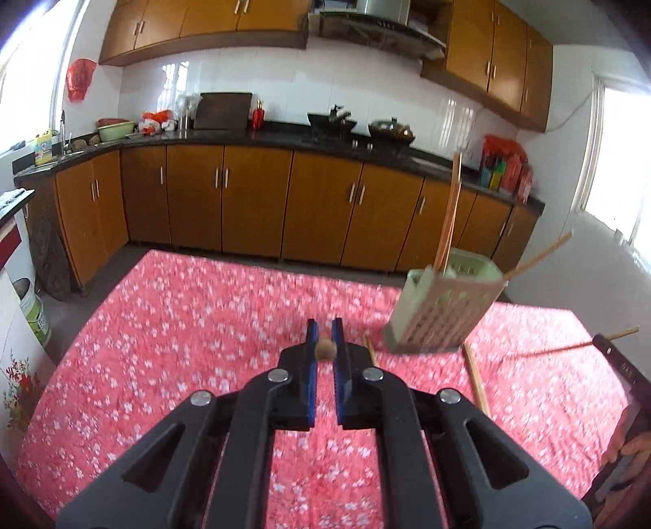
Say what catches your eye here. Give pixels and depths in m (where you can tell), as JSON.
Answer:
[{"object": "grey perforated utensil holder", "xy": [441, 309], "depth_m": 0.284}, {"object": "red floral cloth", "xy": [183, 325], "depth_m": 0.296}, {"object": "wooden chopstick", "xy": [325, 348]}]

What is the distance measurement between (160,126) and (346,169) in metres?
1.472

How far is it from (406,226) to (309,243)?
61.1 centimetres

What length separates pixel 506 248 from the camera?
1.595 m

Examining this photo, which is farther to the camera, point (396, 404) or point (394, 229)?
point (394, 229)

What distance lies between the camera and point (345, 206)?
139.7 cm

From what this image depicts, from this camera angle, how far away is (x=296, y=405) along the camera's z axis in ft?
0.215

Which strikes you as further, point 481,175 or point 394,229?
point 481,175

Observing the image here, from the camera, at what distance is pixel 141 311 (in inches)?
11.44

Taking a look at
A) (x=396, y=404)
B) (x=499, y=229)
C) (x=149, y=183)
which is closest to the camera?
(x=396, y=404)

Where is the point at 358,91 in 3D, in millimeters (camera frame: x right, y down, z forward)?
(248, -1268, 1492)

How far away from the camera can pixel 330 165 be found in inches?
49.78

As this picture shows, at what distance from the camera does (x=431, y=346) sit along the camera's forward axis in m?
0.329

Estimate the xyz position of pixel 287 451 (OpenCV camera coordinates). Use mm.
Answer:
(-37, 181, 194)

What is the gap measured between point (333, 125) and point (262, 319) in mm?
1306

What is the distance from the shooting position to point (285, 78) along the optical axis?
141.3cm

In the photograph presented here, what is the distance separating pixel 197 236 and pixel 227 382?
1.418 metres

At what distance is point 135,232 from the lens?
4.525 ft
